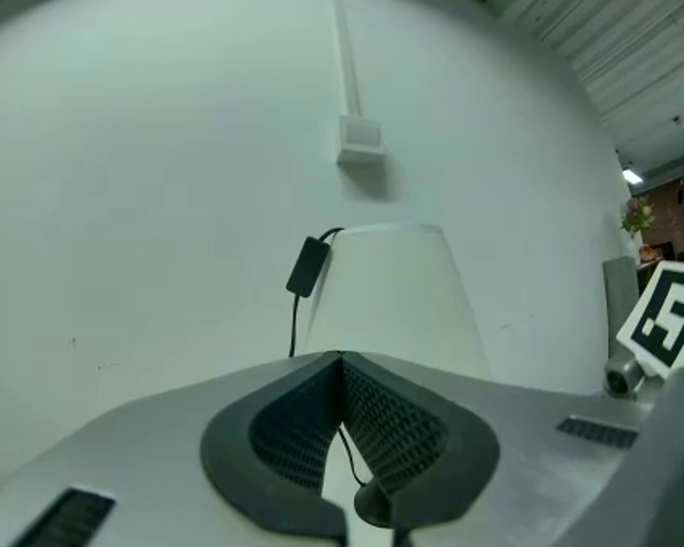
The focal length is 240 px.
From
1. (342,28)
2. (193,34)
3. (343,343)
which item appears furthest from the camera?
(342,28)

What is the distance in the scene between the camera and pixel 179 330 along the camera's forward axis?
1.109ft

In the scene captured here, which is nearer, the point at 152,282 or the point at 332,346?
the point at 332,346

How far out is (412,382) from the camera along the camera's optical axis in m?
0.080

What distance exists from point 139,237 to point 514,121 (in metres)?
1.040

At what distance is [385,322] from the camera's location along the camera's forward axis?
0.207m

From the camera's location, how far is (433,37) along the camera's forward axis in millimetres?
549

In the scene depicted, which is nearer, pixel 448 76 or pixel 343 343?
pixel 343 343

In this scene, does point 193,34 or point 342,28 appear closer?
point 193,34

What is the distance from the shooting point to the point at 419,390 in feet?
0.238

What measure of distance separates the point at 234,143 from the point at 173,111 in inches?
6.05

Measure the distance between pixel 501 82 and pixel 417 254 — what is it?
923 mm

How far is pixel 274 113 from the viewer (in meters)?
0.396

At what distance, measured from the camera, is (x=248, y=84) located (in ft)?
1.263

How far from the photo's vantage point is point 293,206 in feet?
1.296

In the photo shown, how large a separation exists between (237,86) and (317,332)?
492 millimetres

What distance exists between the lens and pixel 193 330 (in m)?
0.344

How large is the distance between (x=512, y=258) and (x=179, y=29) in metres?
1.013

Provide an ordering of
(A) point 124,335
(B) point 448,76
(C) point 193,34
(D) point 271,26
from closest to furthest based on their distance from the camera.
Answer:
(A) point 124,335 < (C) point 193,34 < (D) point 271,26 < (B) point 448,76

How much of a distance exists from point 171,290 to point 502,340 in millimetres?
662

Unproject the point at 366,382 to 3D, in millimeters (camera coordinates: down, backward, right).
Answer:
(41, -89, 9)

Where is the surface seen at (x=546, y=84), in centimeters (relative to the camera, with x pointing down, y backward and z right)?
(-87.8, -74.8, 101.6)

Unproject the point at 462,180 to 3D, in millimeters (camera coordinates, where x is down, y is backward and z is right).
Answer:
(-208, -501, 282)
